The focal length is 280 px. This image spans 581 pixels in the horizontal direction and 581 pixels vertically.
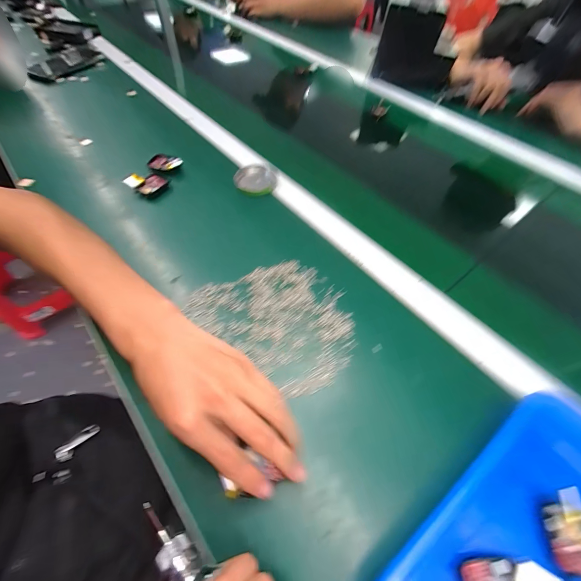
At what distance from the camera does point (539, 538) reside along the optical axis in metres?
0.213

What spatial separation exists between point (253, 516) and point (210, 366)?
13.3cm

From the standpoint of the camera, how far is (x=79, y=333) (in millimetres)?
1060

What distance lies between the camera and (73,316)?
3.481ft

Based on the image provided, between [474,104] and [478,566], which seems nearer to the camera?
[478,566]

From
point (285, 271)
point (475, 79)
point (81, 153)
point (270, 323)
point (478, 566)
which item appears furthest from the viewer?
point (81, 153)

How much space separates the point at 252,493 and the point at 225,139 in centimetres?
52.1

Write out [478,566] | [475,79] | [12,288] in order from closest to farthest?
[478,566]
[475,79]
[12,288]

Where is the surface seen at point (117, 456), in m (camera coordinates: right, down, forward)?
(-0.195, 0.186, 0.314)

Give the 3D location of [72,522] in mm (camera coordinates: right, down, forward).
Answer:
(-210, 222, 268)

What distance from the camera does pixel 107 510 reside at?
28.1 centimetres

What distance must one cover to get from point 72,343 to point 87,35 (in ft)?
3.133

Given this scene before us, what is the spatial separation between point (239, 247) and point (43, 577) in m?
0.432

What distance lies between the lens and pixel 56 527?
263 mm

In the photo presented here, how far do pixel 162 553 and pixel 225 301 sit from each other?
8.42 inches

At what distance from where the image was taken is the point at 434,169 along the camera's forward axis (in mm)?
833

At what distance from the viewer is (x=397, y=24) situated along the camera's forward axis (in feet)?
2.060

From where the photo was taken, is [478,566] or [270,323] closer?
[478,566]

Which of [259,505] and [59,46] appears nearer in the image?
[259,505]

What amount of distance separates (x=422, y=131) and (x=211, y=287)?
2.438ft

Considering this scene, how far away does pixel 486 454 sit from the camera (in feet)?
0.743

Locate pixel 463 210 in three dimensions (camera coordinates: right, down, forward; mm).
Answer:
(548, -255, 885)

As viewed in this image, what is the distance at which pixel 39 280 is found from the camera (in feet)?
3.663
